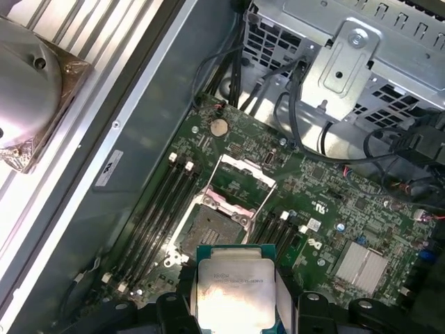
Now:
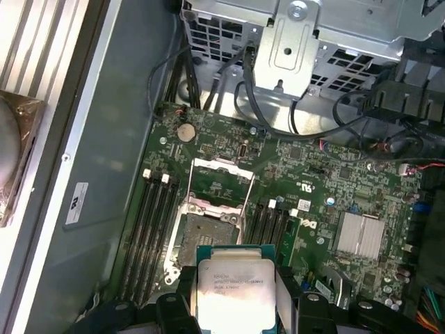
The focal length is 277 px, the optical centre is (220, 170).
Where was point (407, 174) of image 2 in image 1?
[421, 220]
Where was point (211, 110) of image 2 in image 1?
[246, 112]
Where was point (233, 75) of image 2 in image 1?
[276, 84]
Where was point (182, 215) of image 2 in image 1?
[196, 204]
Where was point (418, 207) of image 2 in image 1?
[424, 254]
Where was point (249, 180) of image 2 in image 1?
[269, 188]
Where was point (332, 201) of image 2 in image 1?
[341, 227]
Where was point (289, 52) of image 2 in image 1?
[340, 76]
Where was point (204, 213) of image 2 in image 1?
[217, 208]
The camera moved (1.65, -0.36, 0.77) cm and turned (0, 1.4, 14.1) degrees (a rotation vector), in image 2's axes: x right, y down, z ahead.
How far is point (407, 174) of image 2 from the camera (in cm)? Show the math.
Match in image 1: (421, 220)
Lens distortion: small
Without the rotation = (421, 220) rotated by (0, -1.4, -14.1) degrees = (417, 170)
Parallax in x = 417 - 407 = 10 px
Pixels from centre = 417 - 220 = 197 px
Depth = (focal length × move right - pixels from centre × move ahead) / parallax = (277 × 1.65 - 197 × 0.77) / 10 = (457.05 - 151.69) / 10 = 305.36 / 10 = 30.5 cm
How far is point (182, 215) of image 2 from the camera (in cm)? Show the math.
Match in image 1: (196, 204)
Lens distortion: small
Without the rotation = (196, 204) rotated by (0, -1.4, -14.1) degrees = (198, 210)
Parallax in x = 198 - 182 = 16 px
Pixels from centre = 198 - 220 = -22 px
Depth = (focal length × move right - pixels from centre × move ahead) / parallax = (277 × 1.65 - (-22) × 0.77) / 16 = (457.05 - (-16.94)) / 16 = 473.99 / 16 = 29.6 cm
